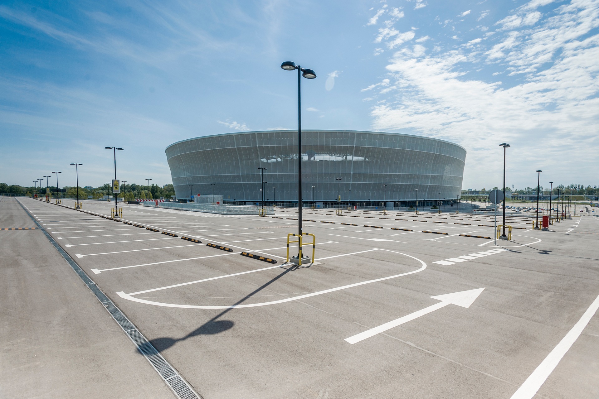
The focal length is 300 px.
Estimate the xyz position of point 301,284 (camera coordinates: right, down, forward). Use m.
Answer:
(0.07, 2.62, 9.22)

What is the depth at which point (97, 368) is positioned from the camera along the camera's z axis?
458cm

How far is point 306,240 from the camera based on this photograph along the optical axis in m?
19.2

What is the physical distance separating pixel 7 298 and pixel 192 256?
628 centimetres

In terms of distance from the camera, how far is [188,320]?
253 inches

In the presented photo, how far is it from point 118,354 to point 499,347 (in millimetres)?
6649

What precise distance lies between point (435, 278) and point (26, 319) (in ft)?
36.0

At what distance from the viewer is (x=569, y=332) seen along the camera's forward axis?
6129 mm

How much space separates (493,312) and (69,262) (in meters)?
14.3

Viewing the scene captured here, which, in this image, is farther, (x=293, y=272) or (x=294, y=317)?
(x=293, y=272)

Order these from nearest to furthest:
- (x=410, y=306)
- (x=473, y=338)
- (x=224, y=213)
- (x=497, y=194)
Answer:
(x=473, y=338)
(x=410, y=306)
(x=497, y=194)
(x=224, y=213)

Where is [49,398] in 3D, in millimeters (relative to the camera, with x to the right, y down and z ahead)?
(-3229, 2573, 3875)

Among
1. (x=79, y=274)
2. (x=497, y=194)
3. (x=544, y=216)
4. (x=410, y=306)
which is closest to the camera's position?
(x=410, y=306)

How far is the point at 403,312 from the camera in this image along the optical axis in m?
7.03

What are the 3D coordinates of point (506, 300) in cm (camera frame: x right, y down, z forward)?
(552, 269, 801)

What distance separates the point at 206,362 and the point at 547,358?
5.69m

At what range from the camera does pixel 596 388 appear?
4285 millimetres

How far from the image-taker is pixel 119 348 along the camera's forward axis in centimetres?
517

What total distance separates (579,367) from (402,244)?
1285cm

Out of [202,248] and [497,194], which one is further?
[497,194]

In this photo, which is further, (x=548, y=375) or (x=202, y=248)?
(x=202, y=248)

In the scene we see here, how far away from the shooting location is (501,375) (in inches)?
181

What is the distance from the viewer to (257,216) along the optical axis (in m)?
42.9
